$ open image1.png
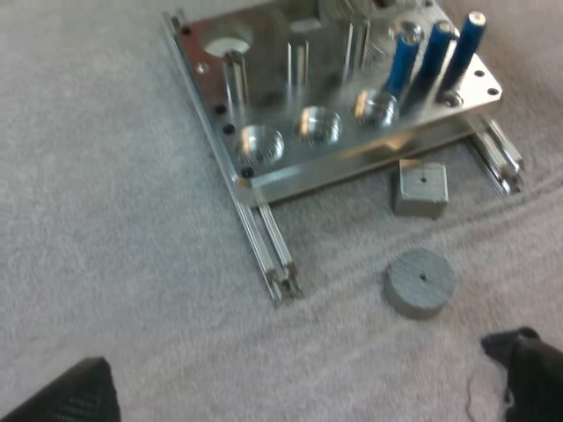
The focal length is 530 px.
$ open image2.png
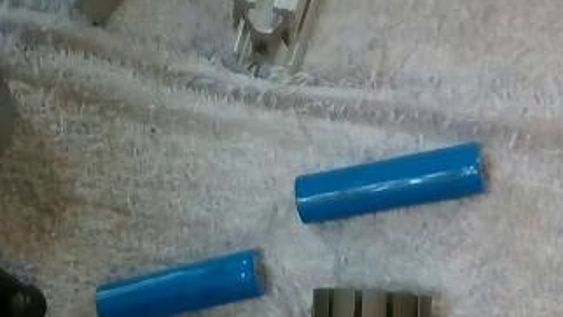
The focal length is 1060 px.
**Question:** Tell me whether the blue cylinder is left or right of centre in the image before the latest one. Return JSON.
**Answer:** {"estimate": "right"}

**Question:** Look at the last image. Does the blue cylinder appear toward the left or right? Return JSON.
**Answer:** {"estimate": "right"}

